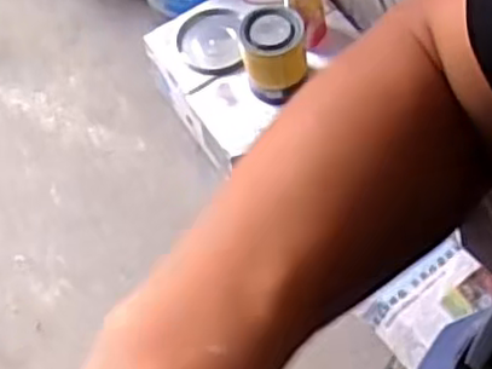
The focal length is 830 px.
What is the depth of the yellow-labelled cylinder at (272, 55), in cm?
139.6
